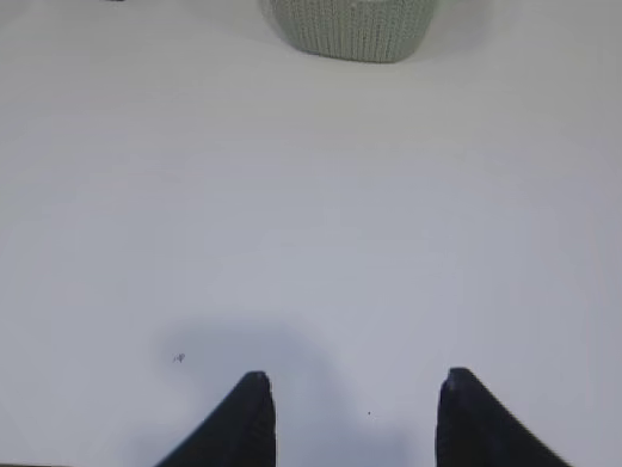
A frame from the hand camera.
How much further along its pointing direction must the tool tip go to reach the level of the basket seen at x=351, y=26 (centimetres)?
40.6
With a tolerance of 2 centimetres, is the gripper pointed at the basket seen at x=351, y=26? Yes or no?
No.
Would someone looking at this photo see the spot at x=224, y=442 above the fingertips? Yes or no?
No.
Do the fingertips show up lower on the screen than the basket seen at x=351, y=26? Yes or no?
Yes.
